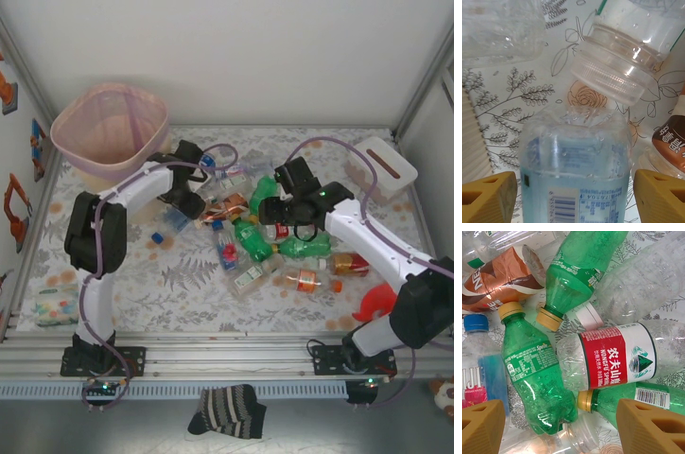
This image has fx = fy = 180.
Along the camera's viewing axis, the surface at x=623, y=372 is 174 mm out.
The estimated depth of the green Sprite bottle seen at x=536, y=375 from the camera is 193 mm.
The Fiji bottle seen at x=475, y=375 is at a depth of 203 mm.
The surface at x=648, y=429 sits 65 mm from the camera.
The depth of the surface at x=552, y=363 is 205 mm.
